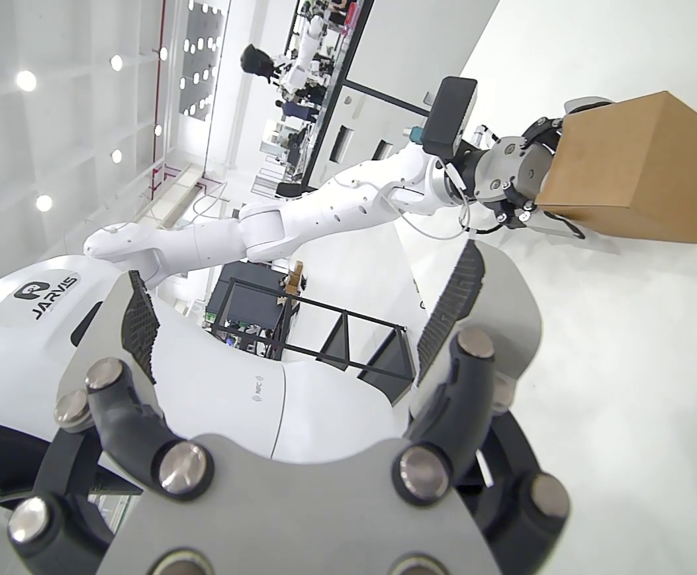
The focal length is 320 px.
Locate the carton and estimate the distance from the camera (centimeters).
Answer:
(634, 167), 21.0 centimeters

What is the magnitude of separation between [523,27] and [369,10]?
17.84 inches

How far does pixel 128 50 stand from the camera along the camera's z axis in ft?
13.61

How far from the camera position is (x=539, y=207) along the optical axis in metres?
0.29

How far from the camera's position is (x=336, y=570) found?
5.1 cm

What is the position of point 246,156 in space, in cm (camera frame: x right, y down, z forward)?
(-210.2, -269.7, 608.3)

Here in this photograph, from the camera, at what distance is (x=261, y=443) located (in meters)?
0.41

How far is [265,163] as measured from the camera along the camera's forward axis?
19.922 ft

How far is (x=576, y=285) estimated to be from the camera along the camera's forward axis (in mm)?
324

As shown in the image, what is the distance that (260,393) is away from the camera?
1.459ft

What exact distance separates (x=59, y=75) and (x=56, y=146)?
0.91 metres

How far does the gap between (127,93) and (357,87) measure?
5766mm

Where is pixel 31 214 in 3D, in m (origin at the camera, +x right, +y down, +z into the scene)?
(-4.214, -0.932, 3.575)

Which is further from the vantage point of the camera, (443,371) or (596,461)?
(596,461)

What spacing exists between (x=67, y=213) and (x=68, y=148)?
3.131 feet

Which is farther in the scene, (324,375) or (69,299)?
(324,375)

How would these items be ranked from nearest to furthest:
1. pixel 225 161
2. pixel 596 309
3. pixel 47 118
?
1. pixel 596 309
2. pixel 47 118
3. pixel 225 161

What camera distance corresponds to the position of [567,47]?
0.38 metres
